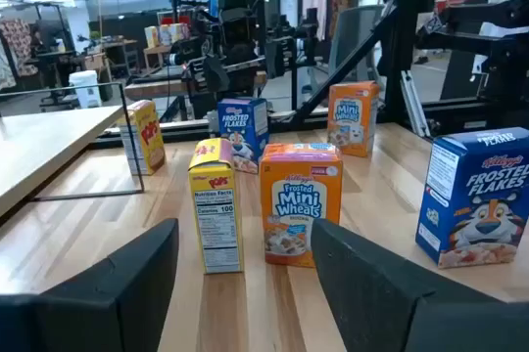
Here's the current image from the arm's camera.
Determine the axial distance between the fingertips and the blue box at (x=243, y=123).
A) 42.4 centimeters
B) 12.9 centimeters
C) 23.4 centimeters
A

How far forward must the end effector still travel before its fingertips draw even with the yellow cereal box at (x=211, y=170)?
A) 31.2 centimeters
B) 17.4 centimeters
C) 9.7 centimeters
D) 5.4 centimeters
B

hmm, the yellow cereal box at (x=211, y=170)... left of my hand or right?
A) right
B) left
B

aligned with the blue box at (x=243, y=123) within 2 centimeters?
A) Yes
B) No
B

